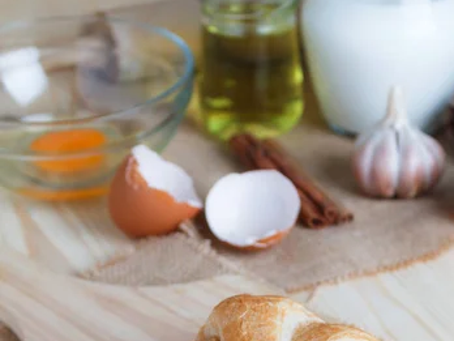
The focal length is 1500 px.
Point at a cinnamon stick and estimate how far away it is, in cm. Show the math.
Pixel: (296, 174)
Opposite edges: (238, 135), (339, 222)
Size in pixels = √((339 - 238)² + (222 - 135)²) = 133 px
Physical size ≈ 7.0 cm
Distance = focal length · physical size / size in pixels = 1500 · 7.0 / 133 = 78.9 cm
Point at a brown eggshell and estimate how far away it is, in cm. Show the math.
Pixel: (144, 204)
Opposite edges: (111, 183), (178, 226)
Size in pixels = √((178 - 111)² + (226 - 183)²) = 80 px
Physical size ≈ 3.9 cm
Distance = focal length · physical size / size in pixels = 1500 · 3.9 / 80 = 73.1 cm
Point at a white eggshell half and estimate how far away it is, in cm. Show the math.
Pixel: (252, 207)
Opposite edges: (206, 217), (298, 197)
Size in pixels = √((298 - 206)² + (217 - 197)²) = 94 px
Physical size ≈ 4.7 cm
Distance = focal length · physical size / size in pixels = 1500 · 4.7 / 94 = 75.0 cm
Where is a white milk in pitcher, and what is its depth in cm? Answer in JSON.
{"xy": [386, 43], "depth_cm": 80.0}
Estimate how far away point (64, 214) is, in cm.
79.1
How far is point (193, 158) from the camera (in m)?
0.837
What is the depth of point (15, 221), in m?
0.784
